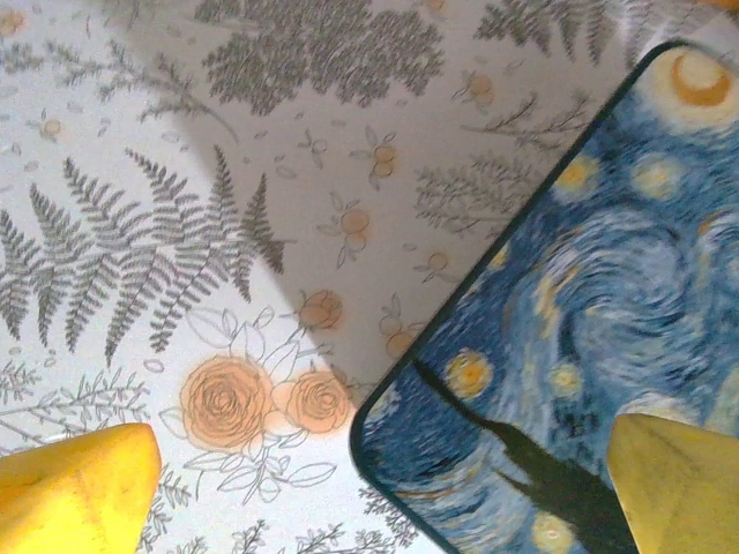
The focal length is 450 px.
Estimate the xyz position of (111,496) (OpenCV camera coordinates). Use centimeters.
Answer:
(-4.7, 3.9, 7.9)

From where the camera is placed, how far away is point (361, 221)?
21.3cm

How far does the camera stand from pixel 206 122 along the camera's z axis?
0.22m

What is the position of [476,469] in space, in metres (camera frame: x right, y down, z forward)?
(0.028, 0.052, 0.122)

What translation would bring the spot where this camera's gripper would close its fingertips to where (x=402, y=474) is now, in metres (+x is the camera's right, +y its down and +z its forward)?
(0.006, 0.019, 0.028)

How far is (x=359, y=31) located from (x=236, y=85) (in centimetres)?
7.0

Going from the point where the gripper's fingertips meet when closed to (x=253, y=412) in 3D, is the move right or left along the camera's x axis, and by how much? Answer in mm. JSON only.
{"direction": "left", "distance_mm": 54}

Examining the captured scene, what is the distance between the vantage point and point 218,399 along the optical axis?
0.646 ft

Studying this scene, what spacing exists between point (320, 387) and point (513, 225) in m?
0.11

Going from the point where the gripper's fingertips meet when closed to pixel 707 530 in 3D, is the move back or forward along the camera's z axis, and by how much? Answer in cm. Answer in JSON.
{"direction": "back", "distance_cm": 2.6}

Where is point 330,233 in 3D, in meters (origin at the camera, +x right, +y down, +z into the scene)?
(-0.020, -0.021, 0.211)

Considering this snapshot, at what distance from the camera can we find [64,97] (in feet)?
0.73

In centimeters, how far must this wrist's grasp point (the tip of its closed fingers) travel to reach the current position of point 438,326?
4.4

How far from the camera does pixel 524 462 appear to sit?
12.3cm

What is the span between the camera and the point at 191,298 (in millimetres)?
205

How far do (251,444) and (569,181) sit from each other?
0.16m

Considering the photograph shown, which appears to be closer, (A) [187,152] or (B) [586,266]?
(B) [586,266]

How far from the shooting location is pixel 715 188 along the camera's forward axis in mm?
137

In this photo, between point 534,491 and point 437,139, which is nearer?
point 534,491

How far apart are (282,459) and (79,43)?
23.1 centimetres

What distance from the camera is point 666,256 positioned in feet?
0.44

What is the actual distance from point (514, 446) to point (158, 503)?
15.4 cm

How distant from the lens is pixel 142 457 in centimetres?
8.9

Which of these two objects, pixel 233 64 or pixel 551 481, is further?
pixel 233 64

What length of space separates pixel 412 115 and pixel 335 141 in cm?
4.1
